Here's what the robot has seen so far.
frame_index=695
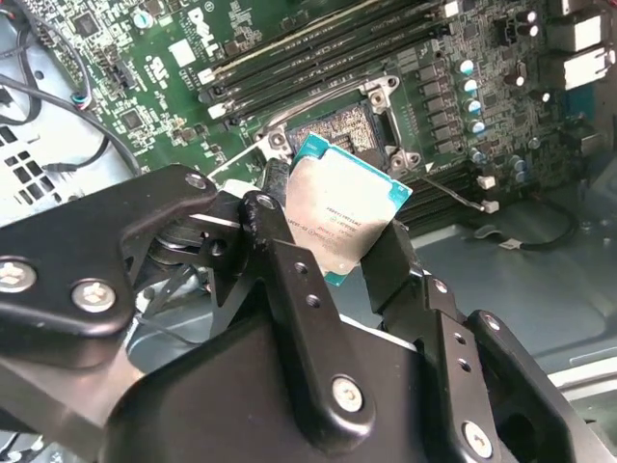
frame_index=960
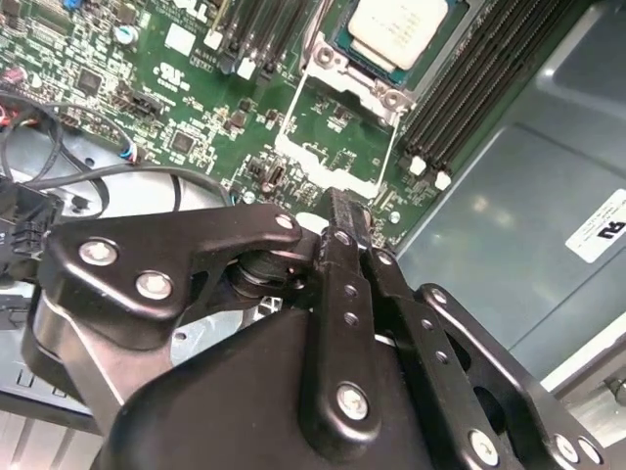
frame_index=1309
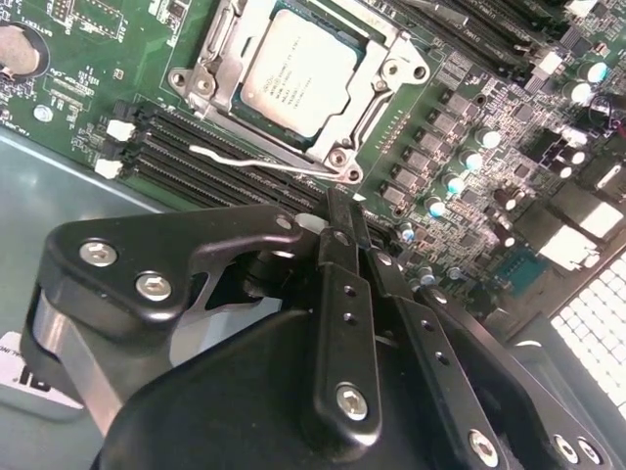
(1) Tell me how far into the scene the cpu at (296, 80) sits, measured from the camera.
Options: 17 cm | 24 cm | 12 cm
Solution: 17 cm
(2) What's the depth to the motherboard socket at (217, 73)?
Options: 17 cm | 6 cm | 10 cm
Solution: 17 cm
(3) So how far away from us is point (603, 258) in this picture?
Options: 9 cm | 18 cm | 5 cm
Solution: 18 cm
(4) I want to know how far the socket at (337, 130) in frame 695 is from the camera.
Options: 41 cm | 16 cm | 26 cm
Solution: 26 cm
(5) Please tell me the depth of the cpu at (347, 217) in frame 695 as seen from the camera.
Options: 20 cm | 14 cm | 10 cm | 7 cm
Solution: 14 cm
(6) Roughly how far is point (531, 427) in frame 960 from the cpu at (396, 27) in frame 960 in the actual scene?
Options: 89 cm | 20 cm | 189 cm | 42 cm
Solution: 20 cm
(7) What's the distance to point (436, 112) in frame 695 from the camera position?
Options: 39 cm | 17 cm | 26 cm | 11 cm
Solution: 26 cm
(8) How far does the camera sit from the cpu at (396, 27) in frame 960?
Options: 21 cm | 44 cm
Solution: 21 cm
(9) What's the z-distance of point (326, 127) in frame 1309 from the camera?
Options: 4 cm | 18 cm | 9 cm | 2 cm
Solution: 18 cm
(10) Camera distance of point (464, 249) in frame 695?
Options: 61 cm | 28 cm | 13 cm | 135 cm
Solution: 28 cm
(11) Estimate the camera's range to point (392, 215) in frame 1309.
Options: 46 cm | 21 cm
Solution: 21 cm
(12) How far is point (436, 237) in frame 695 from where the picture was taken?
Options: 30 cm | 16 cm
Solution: 30 cm
